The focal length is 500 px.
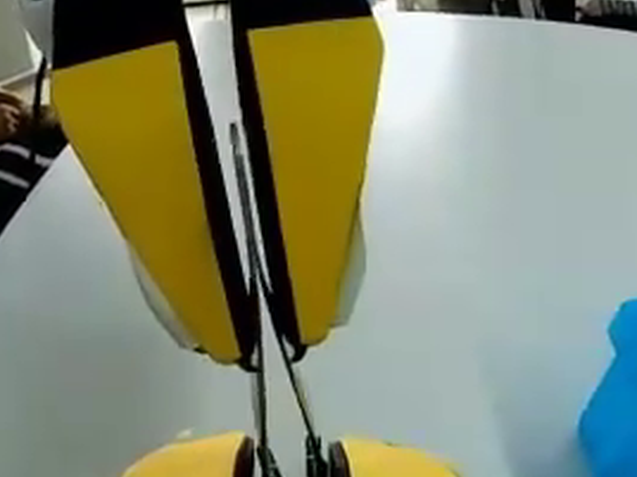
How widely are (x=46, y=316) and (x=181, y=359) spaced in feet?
0.23

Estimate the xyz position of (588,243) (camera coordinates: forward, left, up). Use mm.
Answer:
(230, -137, -4)

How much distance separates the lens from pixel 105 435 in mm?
151

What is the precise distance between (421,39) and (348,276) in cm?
51.8

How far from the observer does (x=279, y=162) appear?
69mm

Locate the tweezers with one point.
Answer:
[314, 468]

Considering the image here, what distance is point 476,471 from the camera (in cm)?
14.1

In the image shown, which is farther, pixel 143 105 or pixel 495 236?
pixel 495 236

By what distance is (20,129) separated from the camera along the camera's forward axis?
747mm

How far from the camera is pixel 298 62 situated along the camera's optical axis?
0.07 meters

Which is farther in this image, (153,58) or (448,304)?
(448,304)

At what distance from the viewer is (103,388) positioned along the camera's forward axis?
168 millimetres

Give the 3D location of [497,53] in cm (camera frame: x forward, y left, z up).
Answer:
(48.2, -19.2, 19.4)

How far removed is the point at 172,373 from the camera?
0.573ft

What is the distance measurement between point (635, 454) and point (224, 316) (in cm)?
12.2

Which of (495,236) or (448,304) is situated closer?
(448,304)

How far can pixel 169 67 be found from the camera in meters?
0.07

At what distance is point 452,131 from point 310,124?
0.926ft
